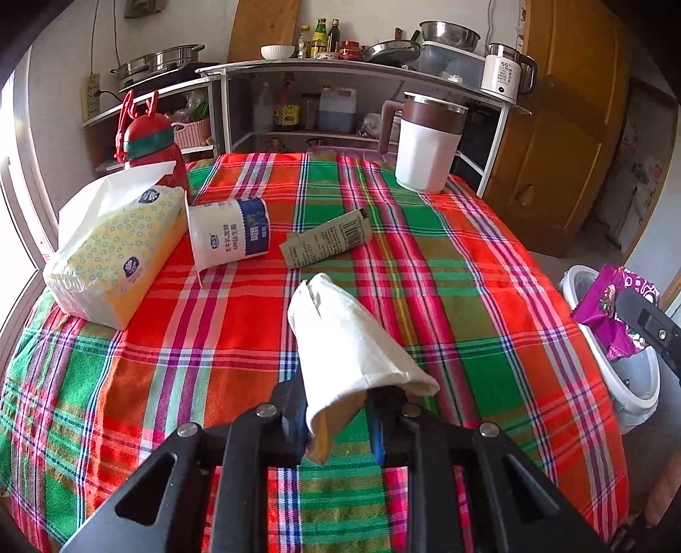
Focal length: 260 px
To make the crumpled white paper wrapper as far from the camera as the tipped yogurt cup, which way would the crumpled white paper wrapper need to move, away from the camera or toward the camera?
away from the camera
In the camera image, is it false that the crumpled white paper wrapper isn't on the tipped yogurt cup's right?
yes
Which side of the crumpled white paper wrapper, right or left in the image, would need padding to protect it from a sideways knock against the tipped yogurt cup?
left
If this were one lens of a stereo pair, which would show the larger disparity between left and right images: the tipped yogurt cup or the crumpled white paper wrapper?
the crumpled white paper wrapper
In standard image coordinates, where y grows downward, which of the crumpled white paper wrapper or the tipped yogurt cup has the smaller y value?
the tipped yogurt cup
